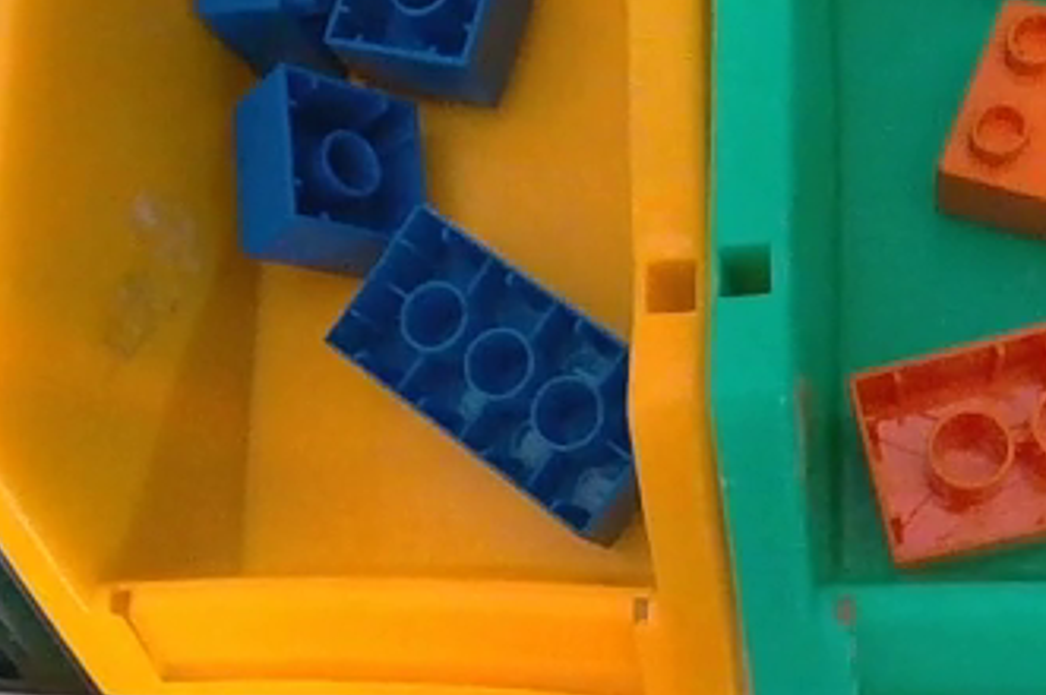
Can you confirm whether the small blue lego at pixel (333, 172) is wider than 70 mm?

no

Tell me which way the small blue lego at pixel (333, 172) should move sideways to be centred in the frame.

right

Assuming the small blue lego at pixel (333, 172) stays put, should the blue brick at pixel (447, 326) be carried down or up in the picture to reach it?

up

